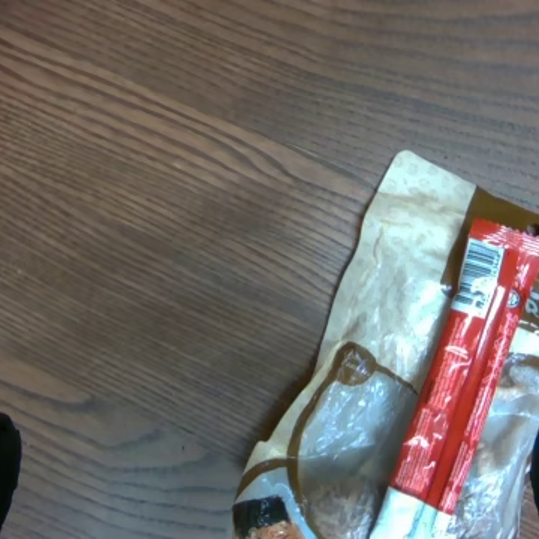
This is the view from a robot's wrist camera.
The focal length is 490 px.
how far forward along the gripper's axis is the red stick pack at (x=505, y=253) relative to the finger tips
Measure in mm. Approximately 123 mm.
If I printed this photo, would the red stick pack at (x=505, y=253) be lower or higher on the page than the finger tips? The red stick pack at (x=505, y=253) is higher in the photo.
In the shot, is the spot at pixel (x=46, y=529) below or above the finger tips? In the shot, the spot at pixel (x=46, y=529) is below the finger tips.
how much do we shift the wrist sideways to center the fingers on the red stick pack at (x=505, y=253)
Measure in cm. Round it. Around 10 cm to the right.
